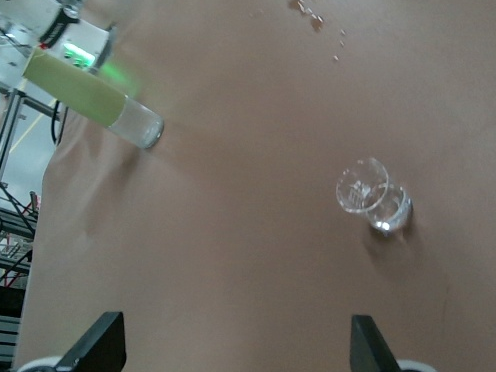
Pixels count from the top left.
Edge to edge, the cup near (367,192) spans 4.8 cm.
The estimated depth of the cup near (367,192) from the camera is 38.3 cm.
